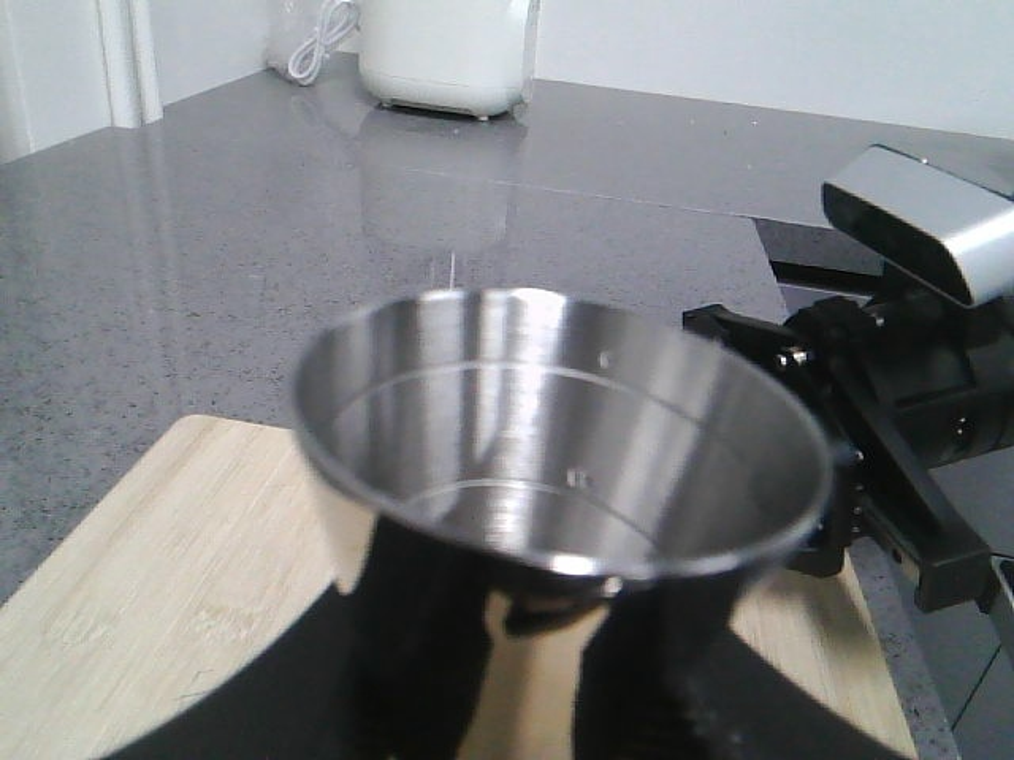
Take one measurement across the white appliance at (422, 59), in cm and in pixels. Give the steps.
Physical size ≈ 20.5 cm
Opposite edges: (360, 59), (533, 59)
Size in pixels = 533 - 360 = 173 px
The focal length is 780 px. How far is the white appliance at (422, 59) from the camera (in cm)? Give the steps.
Depth = focal length · physical size / size in pixels = 780 · 20.5 / 173 = 92.4 cm
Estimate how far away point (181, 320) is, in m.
0.445
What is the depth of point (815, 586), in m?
0.284
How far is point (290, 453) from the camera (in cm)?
32.1
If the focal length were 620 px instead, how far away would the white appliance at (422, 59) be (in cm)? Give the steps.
Depth = focal length · physical size / size in pixels = 620 · 20.5 / 173 = 73.5 cm
